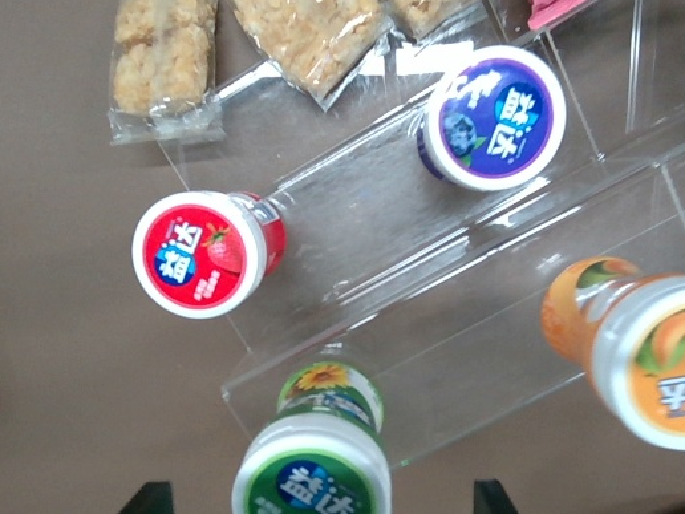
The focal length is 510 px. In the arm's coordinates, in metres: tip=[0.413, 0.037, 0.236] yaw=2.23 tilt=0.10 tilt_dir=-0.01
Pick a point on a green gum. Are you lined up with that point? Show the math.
Green gum: at (312, 493)
Going straight down, the gripper lands at: (333, 464)
Gap right in the picture ≈ -0.007 m
Gap up in the picture ≈ -0.011 m
Picture right, in the arm's axes = (cos(yaw), sin(yaw)) = (cos(2.23), sin(2.23)) = (-0.612, 0.790)
Picture up, in the arm's axes = (-sin(yaw), cos(yaw)) = (-0.790, -0.612)
Move = gap right × picture right + gap up × picture up = -0.007 × (-0.612, 0.790) + (-0.011) × (-0.790, -0.612) = (0.013, 0.001) m
Goal = tip + move = (0.413, 0.037) + (0.013, 0.001) = (0.426, 0.038) m
Distance to move = √(0.013² + 0.001²) = 0.013 m
Lined up (within 0.02 m)? 0.013 < 0.02, so yes
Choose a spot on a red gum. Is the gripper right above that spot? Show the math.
Red gum: at (202, 253)
Going straight down, the gripper lands at: (333, 464)
Gap right in the picture ≈ -0.060 m
Gap up in the picture ≈ 0.064 m
Picture right, in the arm's axes = (cos(yaw), sin(yaw)) = (cos(2.23), sin(2.23)) = (-0.612, 0.790)
Picture up, in the arm's axes = (-sin(yaw), cos(yaw)) = (-0.790, -0.612)
Move = gap right × picture right + gap up × picture up = -0.060 × (-0.612, 0.790) + 0.064 × (-0.790, -0.612) = (-0.014, -0.087) m
Goal = tip + move = (0.413, 0.037) + (-0.014, -0.087) = (0.399, -0.050) m
Distance to move = √((-0.014)² + (-0.087)²) = 0.088 m
Lined up (within 0.02 m)? 0.088 ≥ 0.02, so no
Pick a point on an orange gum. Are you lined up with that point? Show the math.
Orange gum: at (679, 356)
Going straight down, the gripper lands at: (333, 464)
Gap right in the picture ≈ 0.108 m
Gap up in the picture ≈ 0.035 m
Picture right, in the arm's axes = (cos(yaw), sin(yaw)) = (cos(2.23), sin(2.23)) = (-0.612, 0.790)
Picture up, in the arm's axes = (-sin(yaw), cos(yaw)) = (-0.790, -0.612)
Move = gap right × picture right + gap up × picture up = 0.108 × (-0.612, 0.790) + 0.035 × (-0.790, -0.612) = (-0.094, 0.064) m
Goal = tip + move = (0.413, 0.037) + (-0.094, 0.064) = (0.319, 0.101) m
Distance to move = √((-0.094)² + 0.064²) = 0.114 m
Lined up (within 0.02 m)? 0.114 ≥ 0.02, so no
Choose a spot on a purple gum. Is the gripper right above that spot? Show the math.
Purple gum: at (493, 117)
Going straight down, the gripper lands at: (333, 464)
Gap right in the picture ≈ 0.060 m
Gap up in the picture ≈ 0.115 m
Picture right, in the arm's axes = (cos(yaw), sin(yaw)) = (cos(2.23), sin(2.23)) = (-0.612, 0.790)
Picture up, in the arm's axes = (-sin(yaw), cos(yaw)) = (-0.790, -0.612)
Move = gap right × picture right + gap up × picture up = 0.060 × (-0.612, 0.790) + 0.115 × (-0.790, -0.612) = (-0.128, -0.023) m
Goal = tip + move = (0.413, 0.037) + (-0.128, -0.023) = (0.285, 0.014) m
Distance to move = √((-0.128)² + (-0.023)²) = 0.130 m
Lined up (within 0.02 m)? 0.130 ≥ 0.02, so no
